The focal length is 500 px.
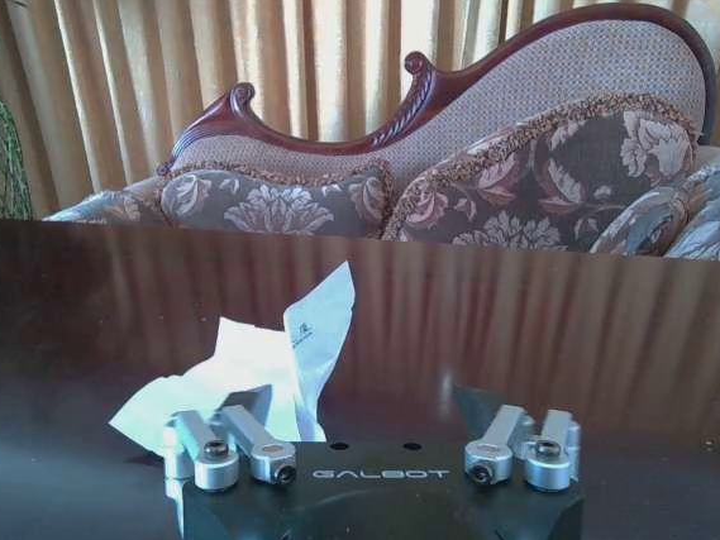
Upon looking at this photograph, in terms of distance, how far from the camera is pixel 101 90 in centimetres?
225.7

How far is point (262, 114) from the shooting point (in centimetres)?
213.0

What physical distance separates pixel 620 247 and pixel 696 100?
69.6cm

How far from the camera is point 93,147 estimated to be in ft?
7.636

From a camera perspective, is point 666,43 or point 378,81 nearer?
point 666,43

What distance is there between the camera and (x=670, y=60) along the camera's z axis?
1.322 metres

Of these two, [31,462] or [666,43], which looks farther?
[666,43]

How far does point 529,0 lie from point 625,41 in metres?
0.646

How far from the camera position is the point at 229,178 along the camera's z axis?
56.89 inches

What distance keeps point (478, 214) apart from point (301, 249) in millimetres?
935

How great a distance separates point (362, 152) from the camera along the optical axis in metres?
1.579

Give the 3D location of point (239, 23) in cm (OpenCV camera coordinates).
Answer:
(-49.5, -101.6, 204.1)

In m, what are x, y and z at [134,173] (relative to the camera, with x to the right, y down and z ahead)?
(-1.084, -0.463, 2.349)

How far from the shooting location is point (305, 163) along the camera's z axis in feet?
5.128

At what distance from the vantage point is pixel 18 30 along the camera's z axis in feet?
7.167

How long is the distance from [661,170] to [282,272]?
1.125 metres

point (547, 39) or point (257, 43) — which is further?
point (257, 43)

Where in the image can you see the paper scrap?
(257, 358)
